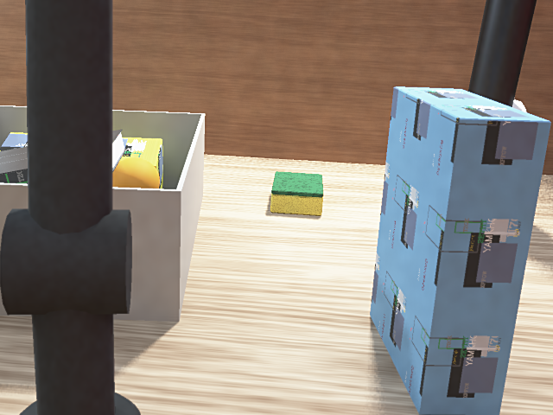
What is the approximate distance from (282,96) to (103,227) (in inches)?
34.75

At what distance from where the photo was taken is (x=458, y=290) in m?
0.452

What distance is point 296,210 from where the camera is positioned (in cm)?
90.7

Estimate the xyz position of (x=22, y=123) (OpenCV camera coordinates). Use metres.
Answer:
(-0.354, -0.118, 0.923)

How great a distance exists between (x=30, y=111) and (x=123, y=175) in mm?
452

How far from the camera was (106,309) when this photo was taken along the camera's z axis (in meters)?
0.349

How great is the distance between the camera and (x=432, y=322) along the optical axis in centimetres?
45.7

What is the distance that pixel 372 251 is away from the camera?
79.2cm

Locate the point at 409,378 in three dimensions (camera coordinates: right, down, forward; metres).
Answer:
(0.098, 0.126, 0.501)

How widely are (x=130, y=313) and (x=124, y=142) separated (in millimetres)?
361

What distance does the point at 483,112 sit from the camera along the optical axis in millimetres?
444

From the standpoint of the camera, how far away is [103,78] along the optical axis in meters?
0.342

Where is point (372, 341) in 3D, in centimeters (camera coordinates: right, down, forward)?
(8.2, 11.5, 57.8)

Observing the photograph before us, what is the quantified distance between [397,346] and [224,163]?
686 millimetres

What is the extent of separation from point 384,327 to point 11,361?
0.303 metres

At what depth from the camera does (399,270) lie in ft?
1.754

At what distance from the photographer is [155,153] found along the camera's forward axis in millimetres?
870
